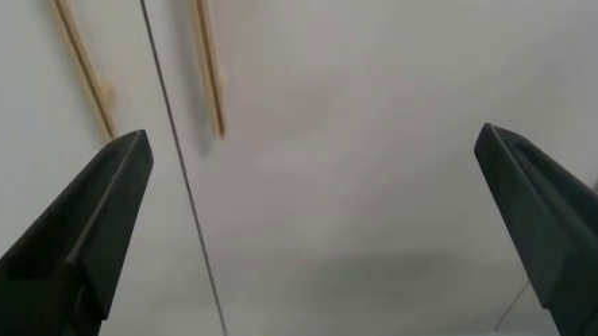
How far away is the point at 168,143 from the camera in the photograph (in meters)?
0.36

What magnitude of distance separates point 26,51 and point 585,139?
1.519 feet

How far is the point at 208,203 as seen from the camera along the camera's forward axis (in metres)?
0.42

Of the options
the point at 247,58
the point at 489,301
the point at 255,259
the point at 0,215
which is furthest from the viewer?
the point at 489,301

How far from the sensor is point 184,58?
0.989 ft

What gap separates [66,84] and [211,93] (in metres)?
0.11

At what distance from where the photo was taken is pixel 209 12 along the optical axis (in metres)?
0.28

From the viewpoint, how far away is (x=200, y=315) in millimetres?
591

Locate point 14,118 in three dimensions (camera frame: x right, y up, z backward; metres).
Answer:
(-0.217, 0.038, -0.322)

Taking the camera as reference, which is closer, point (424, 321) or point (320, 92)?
point (320, 92)

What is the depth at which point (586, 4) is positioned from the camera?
0.991ft

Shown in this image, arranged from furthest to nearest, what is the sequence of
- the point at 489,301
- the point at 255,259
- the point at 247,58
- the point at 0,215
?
the point at 489,301 > the point at 255,259 > the point at 0,215 > the point at 247,58

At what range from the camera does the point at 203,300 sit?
56.0 cm

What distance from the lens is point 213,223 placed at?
17.46 inches

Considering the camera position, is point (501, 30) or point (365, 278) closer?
point (501, 30)

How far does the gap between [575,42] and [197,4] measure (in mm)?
273

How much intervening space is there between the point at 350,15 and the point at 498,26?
10.7 centimetres

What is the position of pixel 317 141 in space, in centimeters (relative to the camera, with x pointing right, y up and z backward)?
(1.6, 2.3, -37.2)

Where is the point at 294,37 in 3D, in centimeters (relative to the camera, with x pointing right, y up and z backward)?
(-0.3, 8.9, -29.8)

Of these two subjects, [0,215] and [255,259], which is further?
[255,259]

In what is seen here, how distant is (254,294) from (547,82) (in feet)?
1.33

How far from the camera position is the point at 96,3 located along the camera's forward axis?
26.5 centimetres

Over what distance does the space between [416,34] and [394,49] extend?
18mm
